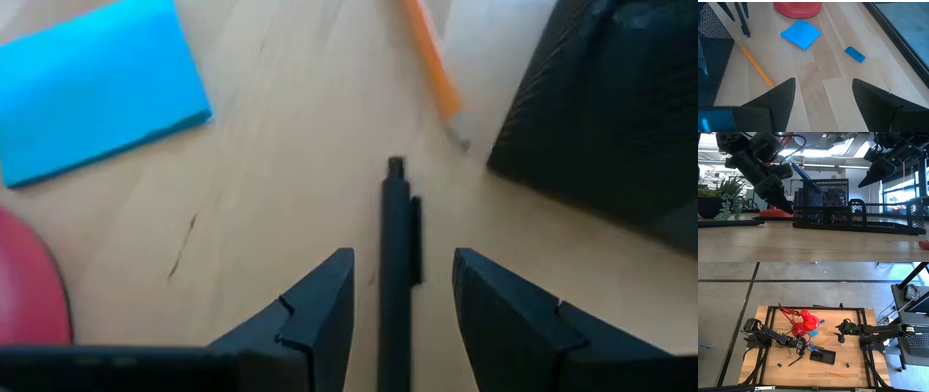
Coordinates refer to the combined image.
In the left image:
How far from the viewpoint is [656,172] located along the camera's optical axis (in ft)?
0.341

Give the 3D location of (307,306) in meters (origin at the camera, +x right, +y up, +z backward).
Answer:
(-0.007, -0.019, -0.070)

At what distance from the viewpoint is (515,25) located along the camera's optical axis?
0.566 ft

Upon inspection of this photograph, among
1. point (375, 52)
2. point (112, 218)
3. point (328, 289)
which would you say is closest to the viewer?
point (328, 289)

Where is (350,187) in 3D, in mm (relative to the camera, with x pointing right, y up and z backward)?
(1, 3, -143)

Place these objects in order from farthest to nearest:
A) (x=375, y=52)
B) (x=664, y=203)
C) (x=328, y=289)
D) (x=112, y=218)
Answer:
(x=375, y=52), (x=112, y=218), (x=664, y=203), (x=328, y=289)

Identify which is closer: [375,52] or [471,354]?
[471,354]

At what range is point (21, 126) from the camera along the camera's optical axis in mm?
150

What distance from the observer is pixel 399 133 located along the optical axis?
0.151m

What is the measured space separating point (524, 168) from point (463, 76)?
0.167 ft

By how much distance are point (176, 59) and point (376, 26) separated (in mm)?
84

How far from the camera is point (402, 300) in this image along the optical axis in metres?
0.121

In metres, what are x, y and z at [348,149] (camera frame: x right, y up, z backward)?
(0.000, 0.017, -0.149)

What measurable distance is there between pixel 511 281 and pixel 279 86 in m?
0.119

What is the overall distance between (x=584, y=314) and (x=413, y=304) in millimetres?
63

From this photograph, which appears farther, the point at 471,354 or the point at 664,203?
the point at 664,203

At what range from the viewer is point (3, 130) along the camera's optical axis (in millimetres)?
149

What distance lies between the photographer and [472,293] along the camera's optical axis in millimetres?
86

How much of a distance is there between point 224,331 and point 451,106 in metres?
0.111

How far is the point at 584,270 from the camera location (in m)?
0.127

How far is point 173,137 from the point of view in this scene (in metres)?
0.154

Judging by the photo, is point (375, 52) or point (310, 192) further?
point (375, 52)
